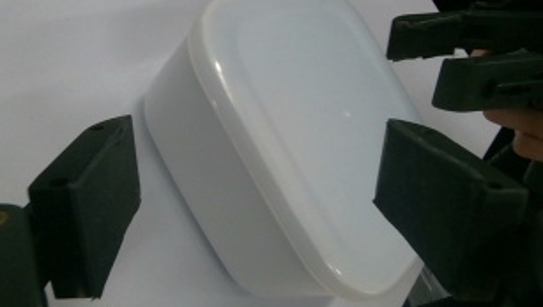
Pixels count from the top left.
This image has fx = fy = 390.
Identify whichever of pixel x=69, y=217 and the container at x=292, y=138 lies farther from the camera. The container at x=292, y=138
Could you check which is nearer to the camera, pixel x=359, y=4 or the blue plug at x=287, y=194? No blue plug visible
